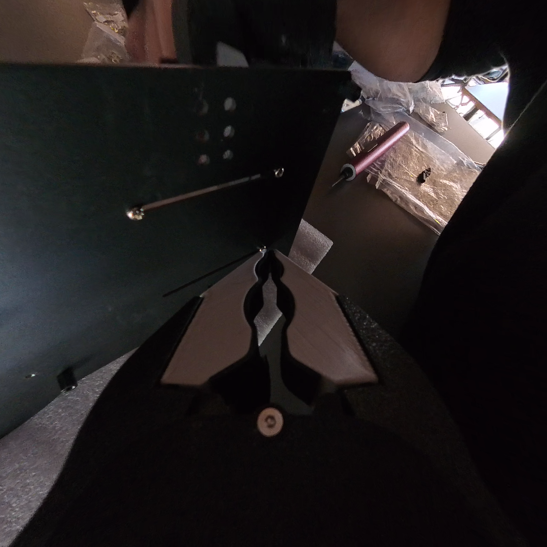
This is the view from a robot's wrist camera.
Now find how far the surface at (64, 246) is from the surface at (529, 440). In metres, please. Just about 0.238 m.
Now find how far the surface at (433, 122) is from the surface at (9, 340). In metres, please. Just about 0.553 m.
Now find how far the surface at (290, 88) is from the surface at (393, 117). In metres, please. Just about 0.368 m.
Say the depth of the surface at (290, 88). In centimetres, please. Depth: 8.9 cm.
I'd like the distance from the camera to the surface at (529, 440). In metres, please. Close to 0.126 m.
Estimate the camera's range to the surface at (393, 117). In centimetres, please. That's 35.9 cm.
